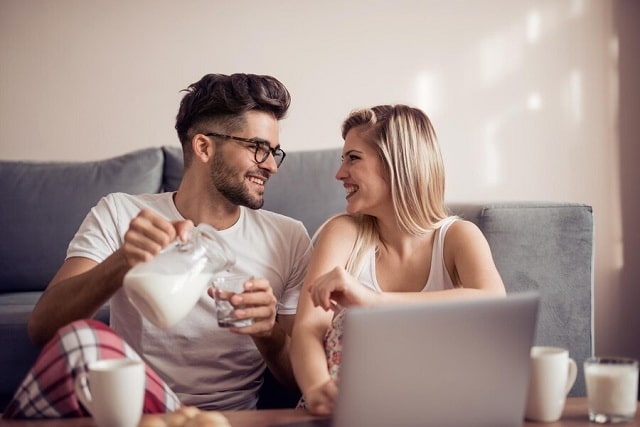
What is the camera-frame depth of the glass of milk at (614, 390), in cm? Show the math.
Edge pixels: (610, 357), (610, 423)
Real size across the view ≈ 9.0 cm
Apparent size = 423 − 357 = 66 px
Focal length ≈ 780 px
Distance = focal length × real size / apparent size = 780 × 9.0 / 66 = 106.4 cm
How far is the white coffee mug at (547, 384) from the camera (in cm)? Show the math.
Edge pixels: (555, 346), (547, 422)
Real size across the view ≈ 10.5 cm
Apparent size = √((555 − 547)² + (422 − 346)²) = 76 px
Distance = focal length × real size / apparent size = 780 × 10.5 / 76 = 107.8 cm
